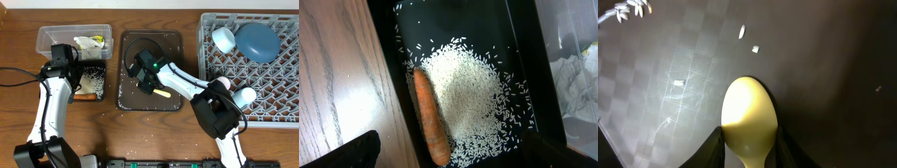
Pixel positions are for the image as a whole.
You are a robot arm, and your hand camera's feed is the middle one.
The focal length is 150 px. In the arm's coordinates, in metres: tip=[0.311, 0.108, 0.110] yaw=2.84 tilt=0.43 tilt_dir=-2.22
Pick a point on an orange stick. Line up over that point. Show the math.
Orange stick: at (432, 123)
Going straight down, the gripper lands at: (436, 106)
Offset right in the image ~ -0.005 m
Offset up in the image ~ -0.020 m
Image right, in the arm's axes = (cos(yaw), sin(yaw)) = (cos(2.84), sin(2.84)) = (-0.955, 0.297)
Image up, in the arm's axes = (-sin(yaw), cos(yaw)) = (-0.297, -0.955)
Move = offset right * image right + offset up * image up = -0.005 * (-0.955, 0.297) + (-0.020) * (-0.297, -0.955) = (0.011, 0.018) m
New position = tip + move = (0.311, 0.108) + (0.011, 0.018) = (0.322, 0.126) m
Length of the move = sqrt(0.011**2 + 0.018**2) = 0.021 m
Lined up before moving (within 0.02 m)? 0.021 >= 0.02, so no
